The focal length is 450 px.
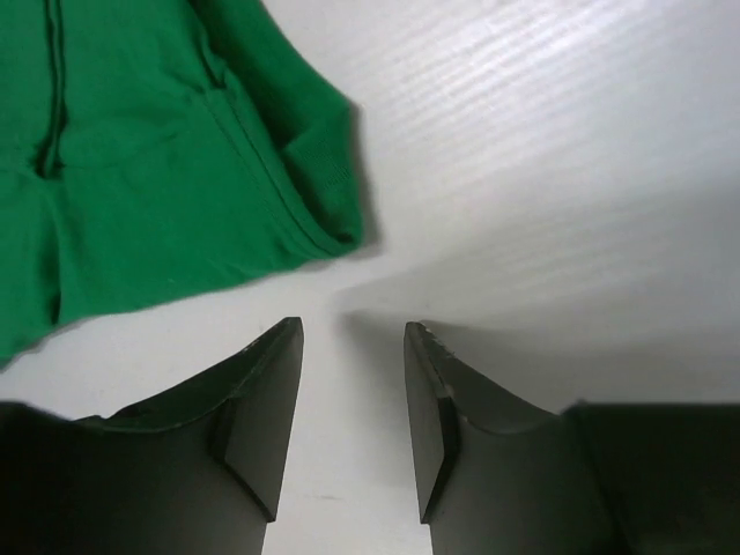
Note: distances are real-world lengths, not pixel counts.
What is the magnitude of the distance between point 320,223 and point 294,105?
1.60 inches

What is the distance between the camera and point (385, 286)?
15.5cm

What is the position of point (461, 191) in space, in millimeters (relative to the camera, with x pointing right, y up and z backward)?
(27, 27, -132)

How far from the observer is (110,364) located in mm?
272

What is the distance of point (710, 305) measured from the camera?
0.357 feet

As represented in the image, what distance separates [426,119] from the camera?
5.18 inches

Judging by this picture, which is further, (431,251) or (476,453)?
(431,251)

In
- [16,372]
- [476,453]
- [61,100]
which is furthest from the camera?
[16,372]

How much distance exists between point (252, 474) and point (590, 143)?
0.372 feet

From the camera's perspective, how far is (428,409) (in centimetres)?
10.6

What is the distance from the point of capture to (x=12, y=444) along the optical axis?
38 mm

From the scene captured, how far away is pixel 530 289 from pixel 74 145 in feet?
0.69

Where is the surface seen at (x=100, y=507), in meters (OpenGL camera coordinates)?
(-0.030, -0.025, -0.050)

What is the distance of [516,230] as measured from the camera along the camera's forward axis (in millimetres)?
127

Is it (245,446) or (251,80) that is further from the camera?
(251,80)

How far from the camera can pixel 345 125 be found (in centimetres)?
14.5

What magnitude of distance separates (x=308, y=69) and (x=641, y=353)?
0.13m
